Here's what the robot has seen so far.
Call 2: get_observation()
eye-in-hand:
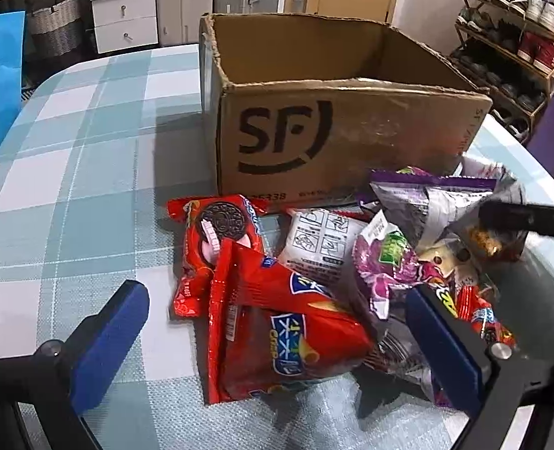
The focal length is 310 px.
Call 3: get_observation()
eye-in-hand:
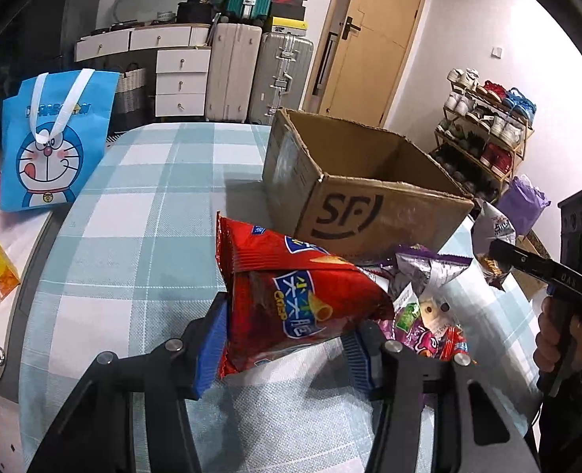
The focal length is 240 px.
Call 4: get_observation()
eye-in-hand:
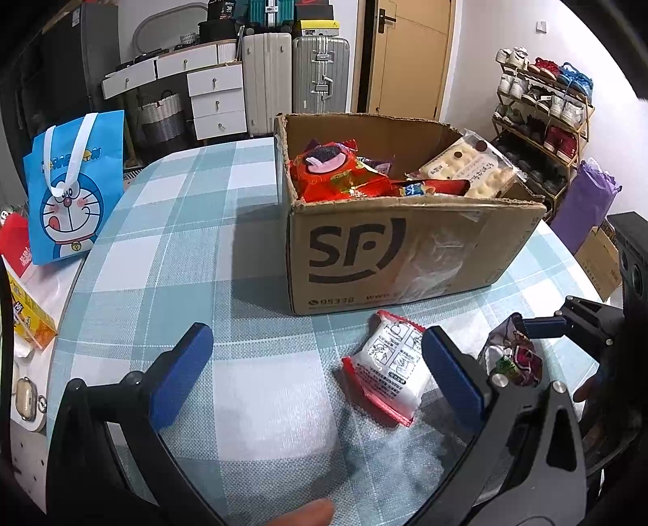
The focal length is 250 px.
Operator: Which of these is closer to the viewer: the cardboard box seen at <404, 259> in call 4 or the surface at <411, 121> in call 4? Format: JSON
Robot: {"value": "cardboard box seen at <404, 259> in call 4"}
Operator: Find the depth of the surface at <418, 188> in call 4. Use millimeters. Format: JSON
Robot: {"value_mm": 138}
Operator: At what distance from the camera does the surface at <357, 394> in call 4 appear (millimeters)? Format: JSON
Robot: {"value_mm": 145}
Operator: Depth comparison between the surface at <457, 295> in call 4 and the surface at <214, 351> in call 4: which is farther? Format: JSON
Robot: {"value": "surface at <457, 295> in call 4"}
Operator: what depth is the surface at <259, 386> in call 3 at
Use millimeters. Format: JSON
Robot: {"value_mm": 147}
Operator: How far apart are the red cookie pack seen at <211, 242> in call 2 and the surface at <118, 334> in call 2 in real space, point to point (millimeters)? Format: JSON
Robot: {"value_mm": 94}
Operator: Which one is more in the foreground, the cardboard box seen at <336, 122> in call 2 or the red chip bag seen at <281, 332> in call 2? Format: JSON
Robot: {"value": "red chip bag"}
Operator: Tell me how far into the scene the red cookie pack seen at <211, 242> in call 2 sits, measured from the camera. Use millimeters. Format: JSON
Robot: {"value_mm": 172}
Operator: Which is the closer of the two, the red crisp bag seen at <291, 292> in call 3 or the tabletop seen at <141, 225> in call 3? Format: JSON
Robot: {"value": "red crisp bag"}
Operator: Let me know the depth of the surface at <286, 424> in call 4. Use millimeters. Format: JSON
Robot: {"value_mm": 129}
